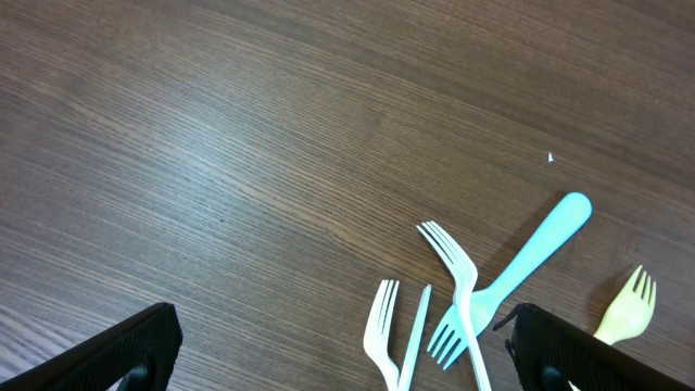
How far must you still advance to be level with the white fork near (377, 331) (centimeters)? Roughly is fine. about 9 centimeters
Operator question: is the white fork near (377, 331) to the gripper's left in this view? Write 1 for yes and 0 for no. 0
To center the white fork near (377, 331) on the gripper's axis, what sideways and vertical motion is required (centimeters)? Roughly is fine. 2 centimeters to the right; 11 centimeters down
